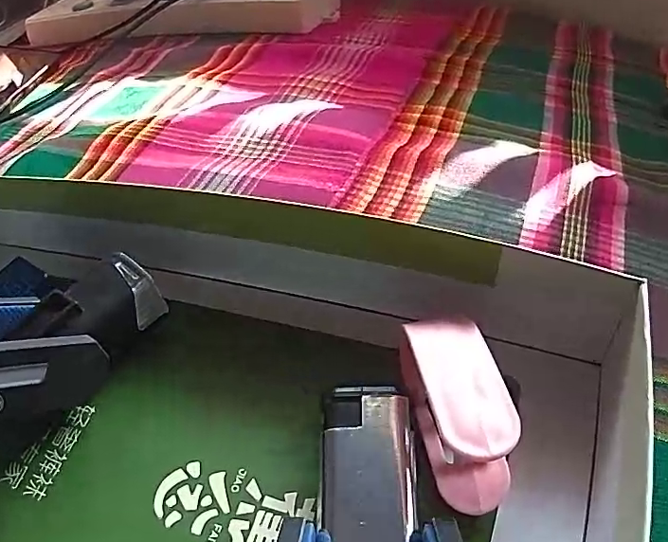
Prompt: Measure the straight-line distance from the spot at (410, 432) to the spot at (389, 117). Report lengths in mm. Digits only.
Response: 176

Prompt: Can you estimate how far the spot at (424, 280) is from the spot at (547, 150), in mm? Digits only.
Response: 130

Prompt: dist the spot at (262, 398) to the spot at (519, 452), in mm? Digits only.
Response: 69

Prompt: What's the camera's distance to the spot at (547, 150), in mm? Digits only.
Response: 249

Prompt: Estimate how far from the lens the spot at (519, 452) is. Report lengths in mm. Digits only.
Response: 137

